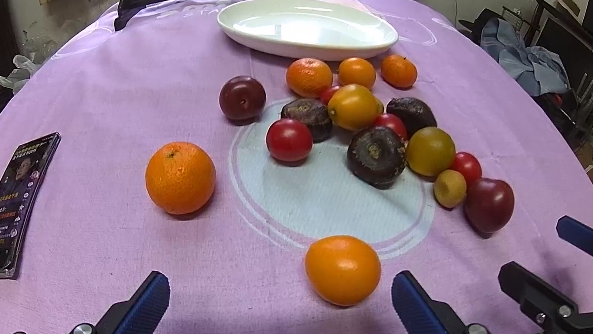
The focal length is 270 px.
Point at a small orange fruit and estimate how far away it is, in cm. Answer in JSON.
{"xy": [342, 269], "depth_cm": 12.4}
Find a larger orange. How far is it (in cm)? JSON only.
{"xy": [179, 177], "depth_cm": 14.7}
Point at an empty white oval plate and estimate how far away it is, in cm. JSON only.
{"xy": [306, 26], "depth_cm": 35.8}
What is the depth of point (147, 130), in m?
0.216
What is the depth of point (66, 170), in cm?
18.8
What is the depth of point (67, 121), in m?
0.226
